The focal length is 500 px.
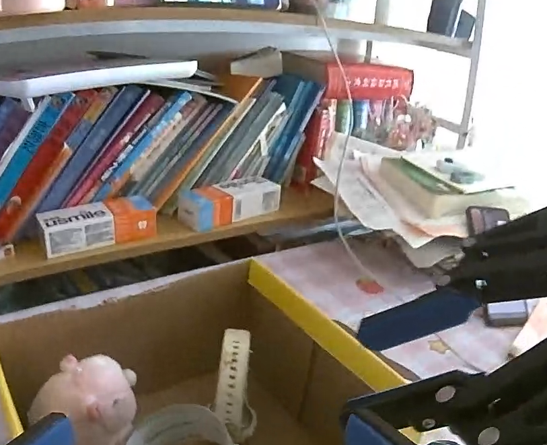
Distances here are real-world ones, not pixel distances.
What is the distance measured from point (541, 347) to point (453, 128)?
81.0 cm

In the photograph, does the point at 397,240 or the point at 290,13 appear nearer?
the point at 290,13

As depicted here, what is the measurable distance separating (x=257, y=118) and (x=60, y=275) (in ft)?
1.200

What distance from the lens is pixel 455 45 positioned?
0.804m

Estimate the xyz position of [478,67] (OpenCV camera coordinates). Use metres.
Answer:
(0.367, -0.283, 0.816)

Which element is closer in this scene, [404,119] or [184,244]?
[184,244]

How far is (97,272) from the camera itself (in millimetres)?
719

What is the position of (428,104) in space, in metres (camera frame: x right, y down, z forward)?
(0.300, -0.233, 0.923)

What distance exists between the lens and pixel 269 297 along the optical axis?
42.4cm

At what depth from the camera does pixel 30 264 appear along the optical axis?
542mm

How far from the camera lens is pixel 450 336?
0.565 meters

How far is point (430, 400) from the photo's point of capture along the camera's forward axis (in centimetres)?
16.1

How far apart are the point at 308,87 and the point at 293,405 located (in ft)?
1.680

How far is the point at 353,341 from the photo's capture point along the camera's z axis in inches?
13.65

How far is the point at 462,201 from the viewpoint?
658 millimetres

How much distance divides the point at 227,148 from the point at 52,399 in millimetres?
480

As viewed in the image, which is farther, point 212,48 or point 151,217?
point 212,48

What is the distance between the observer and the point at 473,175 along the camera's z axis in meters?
0.707

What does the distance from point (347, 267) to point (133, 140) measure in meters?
0.335

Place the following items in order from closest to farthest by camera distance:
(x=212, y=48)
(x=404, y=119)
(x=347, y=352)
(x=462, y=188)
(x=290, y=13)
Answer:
(x=347, y=352) → (x=290, y=13) → (x=462, y=188) → (x=212, y=48) → (x=404, y=119)

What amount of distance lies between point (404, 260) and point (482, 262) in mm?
531

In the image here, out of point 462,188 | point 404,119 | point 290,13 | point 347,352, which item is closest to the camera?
point 347,352

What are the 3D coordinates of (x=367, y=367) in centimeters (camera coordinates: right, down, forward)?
(6.6, 9.8, 33.5)
